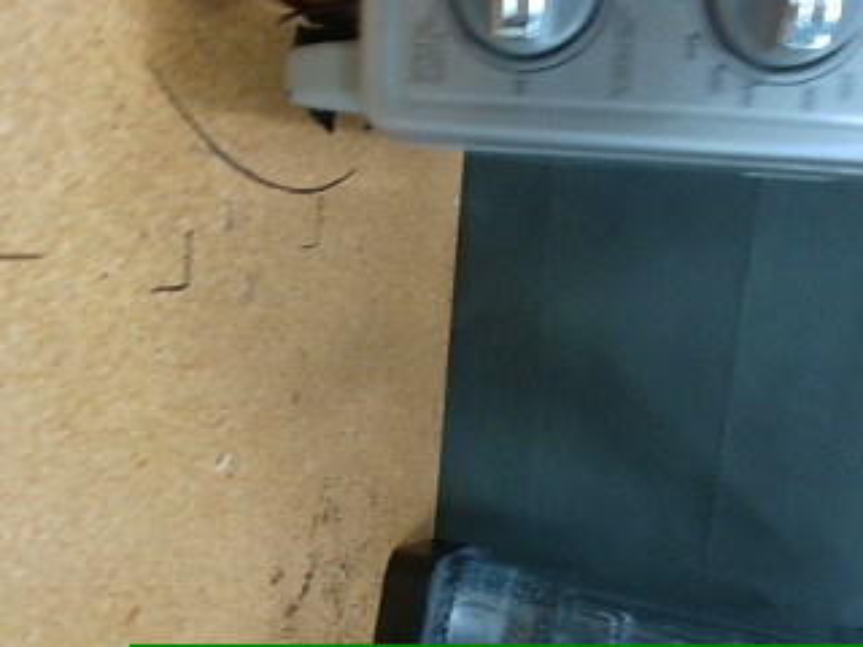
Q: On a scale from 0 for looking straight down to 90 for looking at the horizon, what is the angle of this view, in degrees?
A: 73
